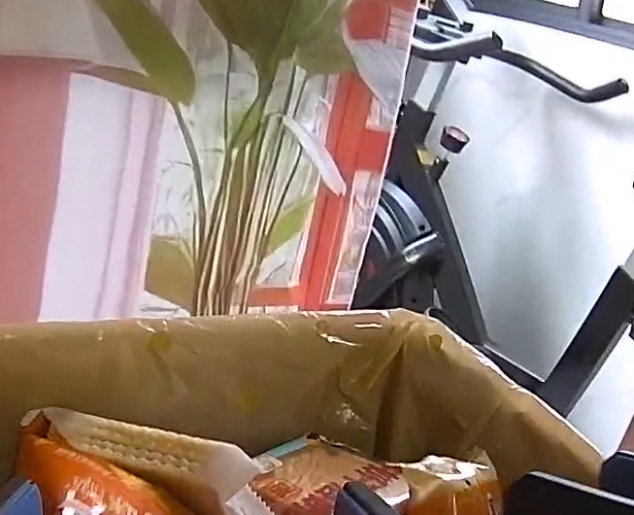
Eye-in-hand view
Depth of the cardboard box at (100, 385) from the viewer? If it isn't there, say "skip".
=> 29.1 cm
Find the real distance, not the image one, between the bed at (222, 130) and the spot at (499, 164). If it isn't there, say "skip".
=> skip
